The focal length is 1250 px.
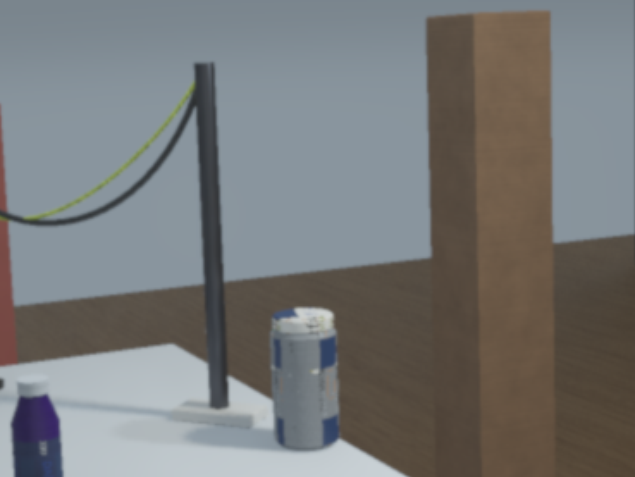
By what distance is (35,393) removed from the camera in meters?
1.140

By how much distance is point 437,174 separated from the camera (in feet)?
8.373

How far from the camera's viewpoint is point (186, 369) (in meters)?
1.715

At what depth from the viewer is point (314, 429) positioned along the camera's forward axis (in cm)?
134.5

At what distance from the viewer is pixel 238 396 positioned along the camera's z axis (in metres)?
1.572

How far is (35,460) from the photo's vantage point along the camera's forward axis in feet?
3.743

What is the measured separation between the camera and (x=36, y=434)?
1.138 meters

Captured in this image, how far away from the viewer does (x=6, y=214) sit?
1.548m

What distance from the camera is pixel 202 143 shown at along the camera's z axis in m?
1.420
